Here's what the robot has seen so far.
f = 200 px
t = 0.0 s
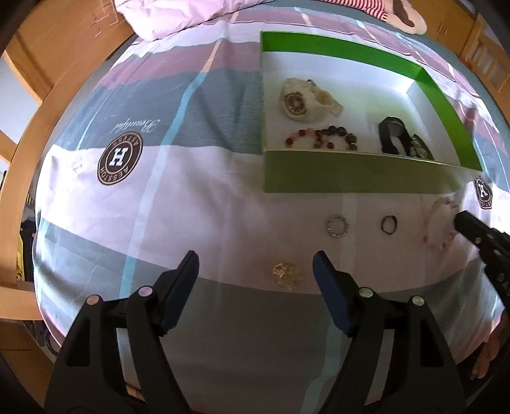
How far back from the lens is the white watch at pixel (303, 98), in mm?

approximately 183 mm

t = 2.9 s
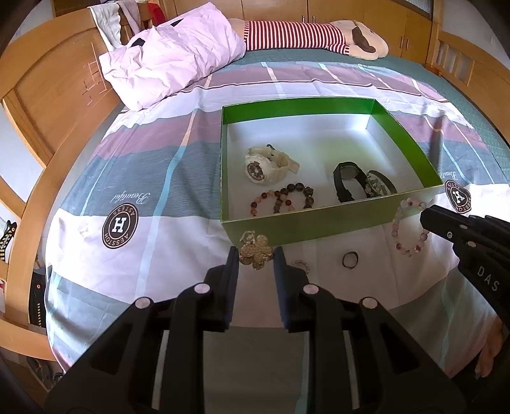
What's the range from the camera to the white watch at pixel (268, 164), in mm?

approximately 248 mm

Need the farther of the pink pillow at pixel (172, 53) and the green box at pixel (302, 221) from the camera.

the pink pillow

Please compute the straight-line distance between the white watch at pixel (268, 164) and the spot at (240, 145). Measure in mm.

approximately 101 mm

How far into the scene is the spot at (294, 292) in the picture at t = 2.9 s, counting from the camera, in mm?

approximately 78 mm

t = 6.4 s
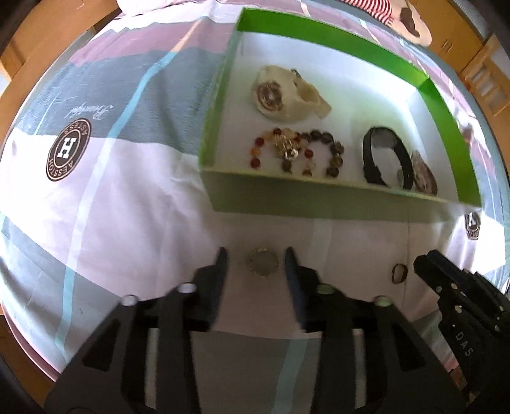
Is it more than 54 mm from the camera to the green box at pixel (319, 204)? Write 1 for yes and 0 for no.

1

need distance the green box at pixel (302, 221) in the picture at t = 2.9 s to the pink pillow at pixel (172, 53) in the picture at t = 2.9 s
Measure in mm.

approximately 626 mm

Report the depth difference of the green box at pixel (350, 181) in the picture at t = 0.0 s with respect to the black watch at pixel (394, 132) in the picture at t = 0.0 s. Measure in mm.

approximately -35 mm

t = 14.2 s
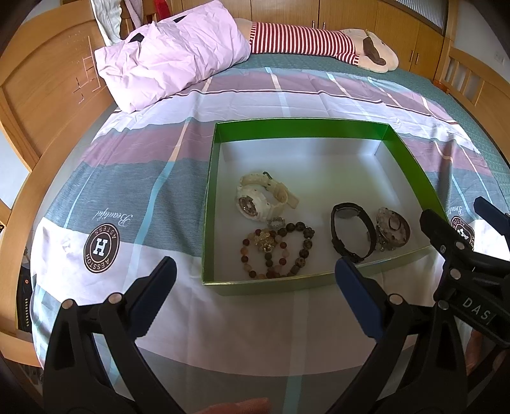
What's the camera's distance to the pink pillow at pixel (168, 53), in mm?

approximately 404 mm

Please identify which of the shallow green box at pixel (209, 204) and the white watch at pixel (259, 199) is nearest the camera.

the shallow green box

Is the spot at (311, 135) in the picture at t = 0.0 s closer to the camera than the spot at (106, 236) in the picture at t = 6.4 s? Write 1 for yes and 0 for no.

0

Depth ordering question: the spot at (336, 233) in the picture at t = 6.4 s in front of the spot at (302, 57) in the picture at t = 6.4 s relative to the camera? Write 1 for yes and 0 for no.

1

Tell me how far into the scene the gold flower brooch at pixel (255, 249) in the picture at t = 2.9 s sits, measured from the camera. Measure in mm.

approximately 130 mm

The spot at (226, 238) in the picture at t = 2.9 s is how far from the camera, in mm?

approximately 236 mm

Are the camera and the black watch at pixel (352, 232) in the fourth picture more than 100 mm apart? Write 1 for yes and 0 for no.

1

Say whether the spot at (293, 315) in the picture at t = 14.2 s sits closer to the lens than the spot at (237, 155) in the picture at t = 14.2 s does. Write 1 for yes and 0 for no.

1

